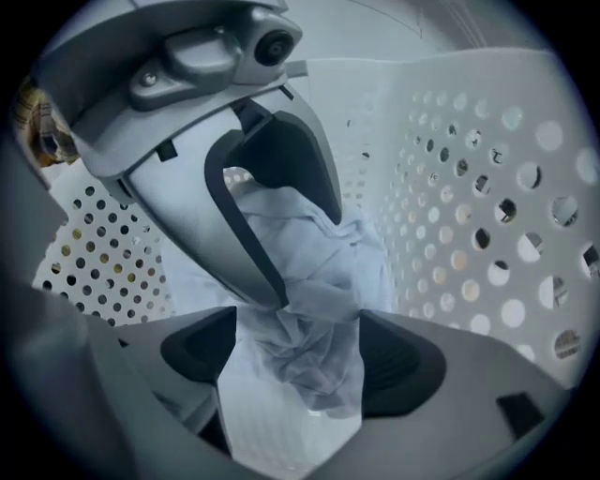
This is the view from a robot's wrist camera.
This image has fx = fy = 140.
Which is further into the scene, point 313,157 or point 200,176? Point 313,157
Which is further into the scene, point 277,212 or point 189,164? Point 277,212
Which is further into the scene, point 314,196 or point 208,147? Point 314,196
Given 0.071 m, is point 322,178 nearer the camera than that? No
